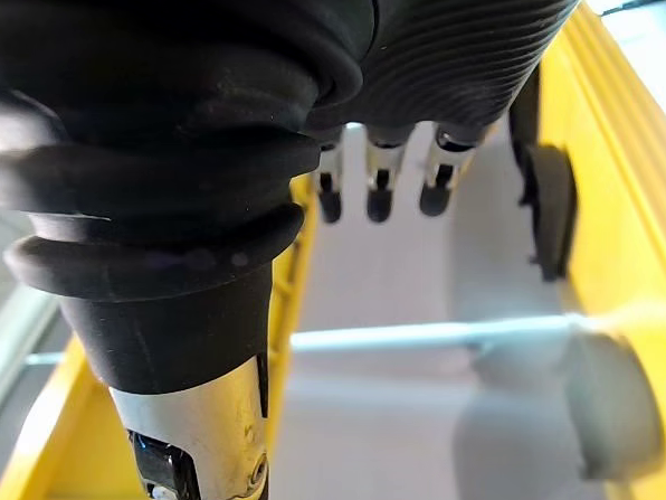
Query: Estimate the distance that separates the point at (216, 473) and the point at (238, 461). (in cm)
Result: around 0.5 centimetres
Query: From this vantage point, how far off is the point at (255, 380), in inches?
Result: around 2.9 inches
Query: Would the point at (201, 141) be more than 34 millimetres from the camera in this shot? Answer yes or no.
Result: yes
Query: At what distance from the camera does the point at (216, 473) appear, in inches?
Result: around 3.1 inches
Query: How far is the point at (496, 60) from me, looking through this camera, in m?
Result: around 0.083 metres
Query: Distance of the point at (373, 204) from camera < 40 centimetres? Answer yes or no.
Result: yes
